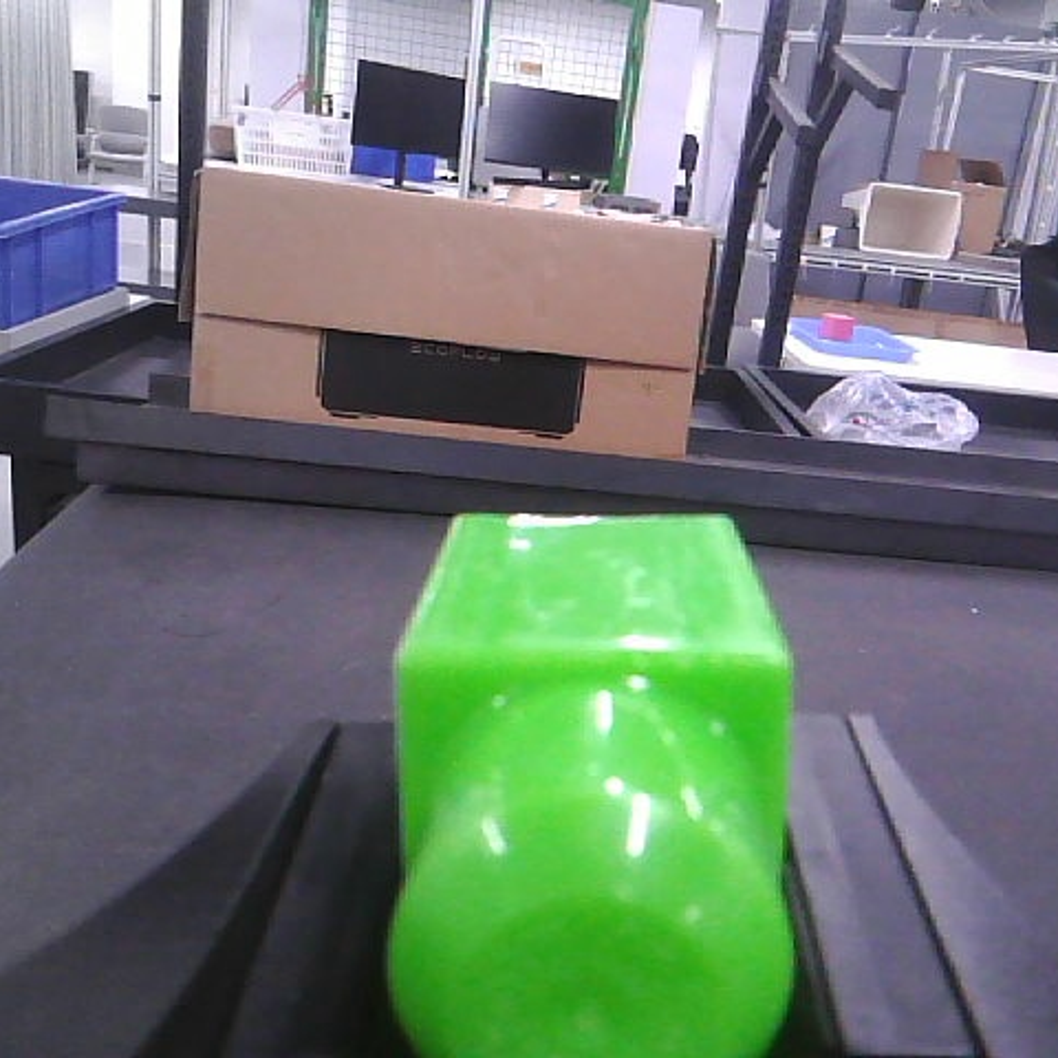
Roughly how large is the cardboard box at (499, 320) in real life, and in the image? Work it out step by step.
Actual size ≈ 43.8 cm
Edges: (195, 287), (699, 343)
Apparent size = √((699 − 195)² + (343 − 287)²) = 507 px
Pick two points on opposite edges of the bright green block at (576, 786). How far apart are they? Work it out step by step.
Actual size ≈ 3.2 cm
Edges: (402, 786), (785, 786)
Apparent size = 785 − 402 = 383 px
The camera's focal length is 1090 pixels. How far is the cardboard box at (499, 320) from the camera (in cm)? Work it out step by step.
Depth = focal length × actual size / apparent size = 1090 × 43.8 / 507 = 94.2 cm
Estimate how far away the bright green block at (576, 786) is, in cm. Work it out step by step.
Depth = focal length × actual size / apparent size = 1090 × 3.2 / 383 = 9.1 cm
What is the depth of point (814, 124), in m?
1.572
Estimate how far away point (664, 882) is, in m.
0.078
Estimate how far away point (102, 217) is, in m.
1.659
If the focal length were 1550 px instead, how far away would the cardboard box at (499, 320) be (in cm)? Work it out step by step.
Depth = focal length × actual size / apparent size = 1550 × 43.8 / 507 = 133.9 cm
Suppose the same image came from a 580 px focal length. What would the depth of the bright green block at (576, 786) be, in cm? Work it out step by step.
Depth = focal length × actual size / apparent size = 580 × 3.2 / 383 = 4.8 cm
